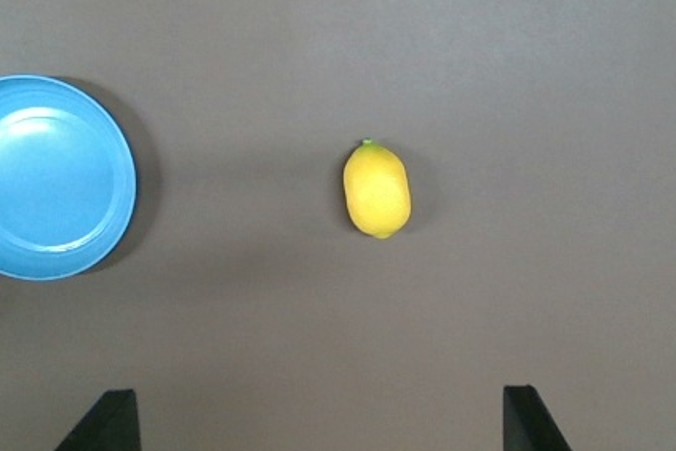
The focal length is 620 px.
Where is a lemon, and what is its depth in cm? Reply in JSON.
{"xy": [376, 179], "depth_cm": 55.2}
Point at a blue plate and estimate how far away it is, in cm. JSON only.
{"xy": [31, 168], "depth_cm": 60.4}
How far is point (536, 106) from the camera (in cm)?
59.9
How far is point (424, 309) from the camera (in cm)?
62.9
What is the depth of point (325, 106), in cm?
60.0
